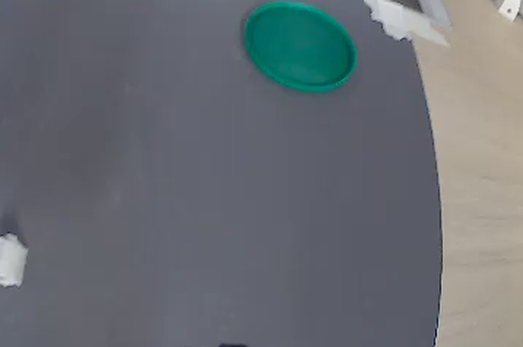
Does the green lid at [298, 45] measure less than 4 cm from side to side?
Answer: No
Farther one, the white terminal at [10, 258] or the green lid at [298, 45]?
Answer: The green lid
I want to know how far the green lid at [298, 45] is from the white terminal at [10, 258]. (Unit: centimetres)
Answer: Roughly 24.9 cm
